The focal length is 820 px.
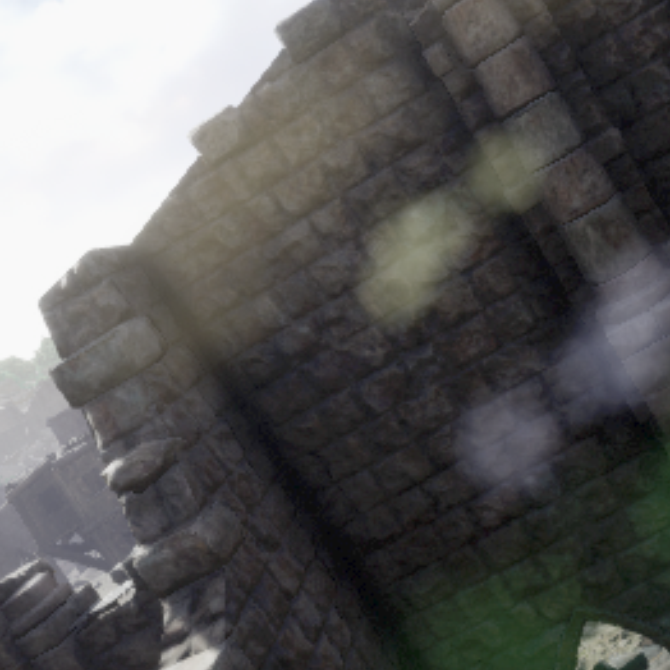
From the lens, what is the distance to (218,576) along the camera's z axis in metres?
8.21

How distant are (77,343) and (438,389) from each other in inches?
149

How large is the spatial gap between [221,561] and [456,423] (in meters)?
2.95

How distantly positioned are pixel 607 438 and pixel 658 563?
1687mm

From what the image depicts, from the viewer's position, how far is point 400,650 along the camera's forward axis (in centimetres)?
1029

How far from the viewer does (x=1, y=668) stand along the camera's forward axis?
11281 mm

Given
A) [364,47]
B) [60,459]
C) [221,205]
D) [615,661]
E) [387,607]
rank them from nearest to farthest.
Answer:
[364,47]
[221,205]
[387,607]
[615,661]
[60,459]

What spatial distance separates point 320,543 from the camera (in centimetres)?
1002

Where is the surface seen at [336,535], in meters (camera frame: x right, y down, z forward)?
(0.11, 2.37, 10.18)

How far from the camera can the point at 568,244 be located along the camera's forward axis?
325 inches

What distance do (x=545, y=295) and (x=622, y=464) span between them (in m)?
2.19

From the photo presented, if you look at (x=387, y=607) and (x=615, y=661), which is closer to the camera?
(x=387, y=607)

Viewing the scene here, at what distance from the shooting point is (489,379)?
9.25 metres

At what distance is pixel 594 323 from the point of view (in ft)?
27.9

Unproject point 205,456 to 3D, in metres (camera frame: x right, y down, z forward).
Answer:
(-1.22, 1.21, 8.93)

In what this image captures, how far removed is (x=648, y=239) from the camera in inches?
321

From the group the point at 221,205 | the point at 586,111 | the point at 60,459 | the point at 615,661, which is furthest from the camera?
the point at 60,459

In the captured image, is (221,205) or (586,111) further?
(221,205)

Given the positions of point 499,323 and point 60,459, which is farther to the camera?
point 60,459

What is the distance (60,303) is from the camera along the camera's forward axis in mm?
9174

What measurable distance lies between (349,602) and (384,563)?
24.0 inches

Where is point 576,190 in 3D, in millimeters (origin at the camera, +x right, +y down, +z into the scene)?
(2459, -1474, 7899)

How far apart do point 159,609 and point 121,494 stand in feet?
9.56
